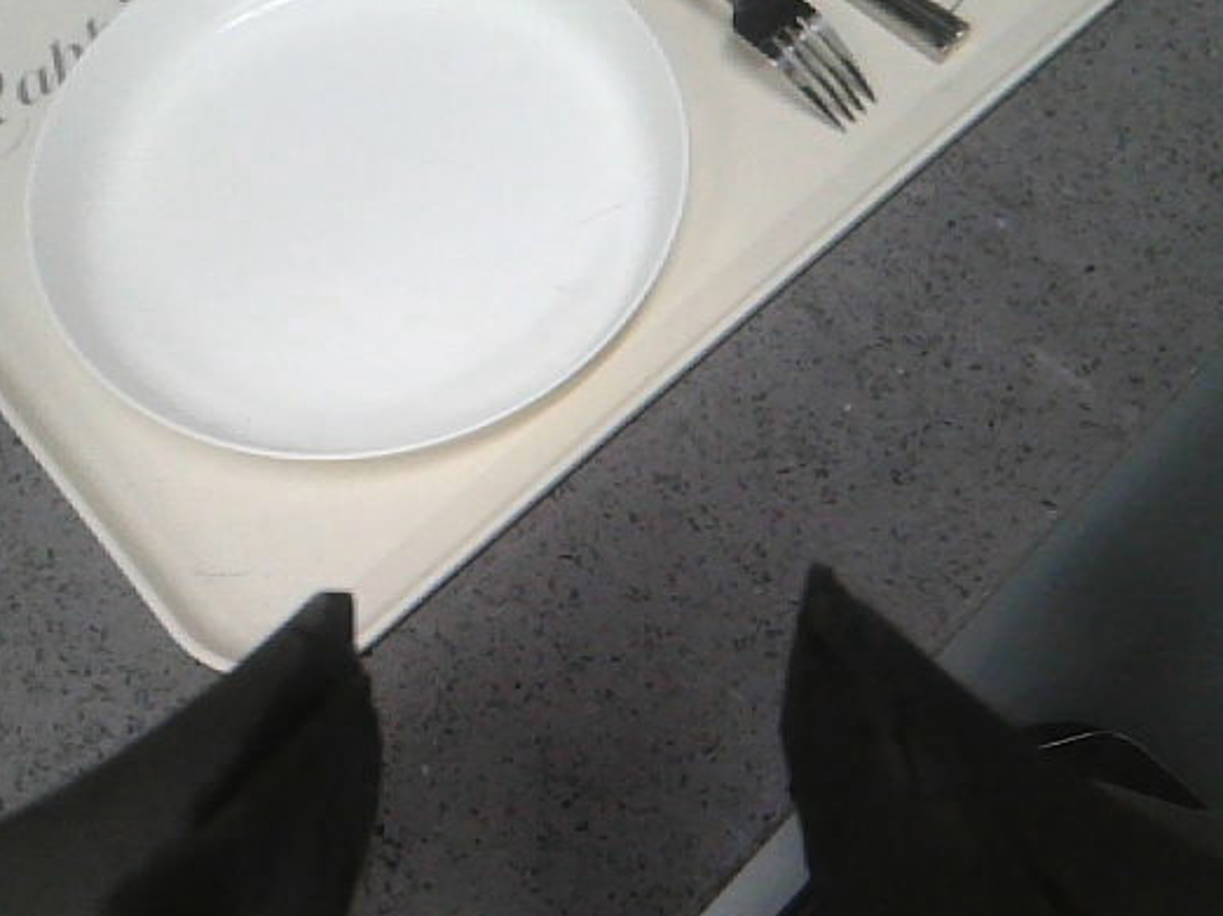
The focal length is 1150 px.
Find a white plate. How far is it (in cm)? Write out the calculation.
Position in the image: (361, 176)
Edges: (31, 183), (685, 183)
Span in the image = 685 - 31 = 654 px
Real span: about 18.3 cm
Distance from the camera = focal length * real span / span in the image = 1150 * 18.3 / 654 = 32.2 cm
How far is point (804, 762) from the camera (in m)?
0.111
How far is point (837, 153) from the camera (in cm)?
33.7
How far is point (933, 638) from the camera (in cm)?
28.1
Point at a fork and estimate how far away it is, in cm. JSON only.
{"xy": [779, 19], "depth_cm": 33.8}
